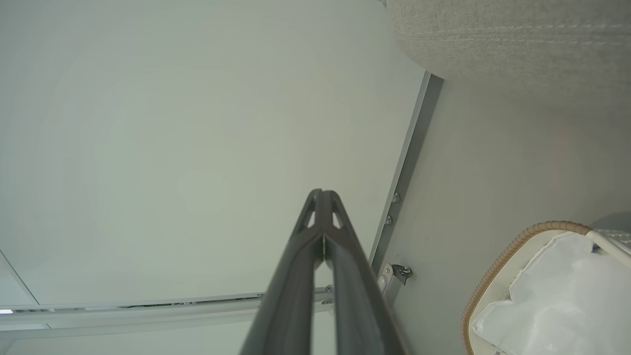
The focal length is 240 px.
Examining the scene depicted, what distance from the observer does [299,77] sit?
0.579 metres

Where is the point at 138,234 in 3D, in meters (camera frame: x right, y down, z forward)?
(-0.515, 0.167, 0.684)

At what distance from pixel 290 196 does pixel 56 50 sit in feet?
2.041

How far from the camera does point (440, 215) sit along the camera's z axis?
2.160 feet

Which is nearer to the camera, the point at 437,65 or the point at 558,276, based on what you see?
the point at 437,65

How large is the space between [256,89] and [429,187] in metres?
0.550

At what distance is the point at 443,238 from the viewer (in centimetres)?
63.7

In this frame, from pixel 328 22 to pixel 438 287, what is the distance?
716 mm

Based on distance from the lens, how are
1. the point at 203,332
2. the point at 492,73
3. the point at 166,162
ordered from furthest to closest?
the point at 203,332 > the point at 166,162 > the point at 492,73

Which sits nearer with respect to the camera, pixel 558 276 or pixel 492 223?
pixel 558 276

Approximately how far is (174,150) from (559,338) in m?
0.803

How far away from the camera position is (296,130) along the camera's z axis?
2.110 ft

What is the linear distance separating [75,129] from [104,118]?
0.072 metres

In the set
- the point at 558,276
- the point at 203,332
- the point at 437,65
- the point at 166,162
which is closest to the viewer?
the point at 437,65

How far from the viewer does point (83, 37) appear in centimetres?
45.7

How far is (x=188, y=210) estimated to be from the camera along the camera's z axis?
2.232ft

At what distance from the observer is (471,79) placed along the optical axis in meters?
0.234

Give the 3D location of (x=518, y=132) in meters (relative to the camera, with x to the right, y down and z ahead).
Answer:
(0.383, -0.084, 0.446)

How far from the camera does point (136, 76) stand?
511mm

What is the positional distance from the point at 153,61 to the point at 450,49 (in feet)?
1.868

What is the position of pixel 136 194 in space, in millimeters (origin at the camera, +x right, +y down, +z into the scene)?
(-476, 47, 628)

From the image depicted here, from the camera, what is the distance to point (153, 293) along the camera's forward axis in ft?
2.600

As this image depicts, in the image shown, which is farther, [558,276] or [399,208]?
[399,208]
